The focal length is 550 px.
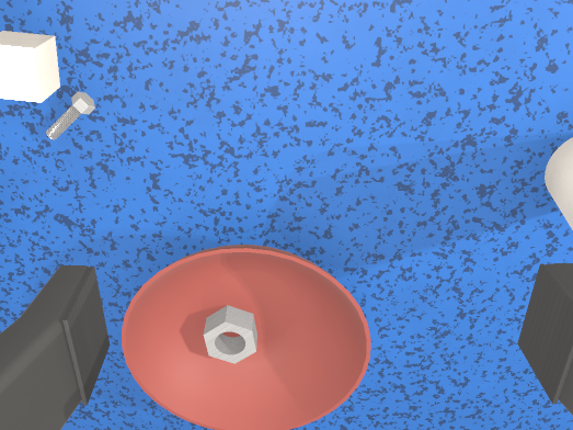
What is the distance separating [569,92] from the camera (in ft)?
1.160

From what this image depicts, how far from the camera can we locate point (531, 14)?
0.330 meters

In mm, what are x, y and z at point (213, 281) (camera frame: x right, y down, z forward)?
(-57, 52, 421)

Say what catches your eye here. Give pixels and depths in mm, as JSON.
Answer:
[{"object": "nut", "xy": [230, 344], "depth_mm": 441}, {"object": "cube", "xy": [20, 66], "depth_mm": 310}, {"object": "bolt", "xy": [71, 114], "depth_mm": 348}, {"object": "bowl", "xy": [290, 330], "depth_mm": 446}]

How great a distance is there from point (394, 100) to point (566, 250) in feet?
0.594

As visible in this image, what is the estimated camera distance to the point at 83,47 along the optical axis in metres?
0.337

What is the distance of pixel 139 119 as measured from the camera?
360 mm

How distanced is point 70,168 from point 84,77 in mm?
67

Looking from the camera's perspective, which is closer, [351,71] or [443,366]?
[351,71]

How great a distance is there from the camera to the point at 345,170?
0.379 m

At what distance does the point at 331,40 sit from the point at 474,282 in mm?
218

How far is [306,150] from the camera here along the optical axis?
0.372 meters

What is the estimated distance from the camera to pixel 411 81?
1.145 feet

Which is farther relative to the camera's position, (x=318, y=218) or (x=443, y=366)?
(x=443, y=366)

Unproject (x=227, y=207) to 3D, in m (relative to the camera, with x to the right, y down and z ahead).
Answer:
(-0.043, -0.005, 0.394)

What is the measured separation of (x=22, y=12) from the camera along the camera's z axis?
32.6 cm

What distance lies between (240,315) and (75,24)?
0.775 feet
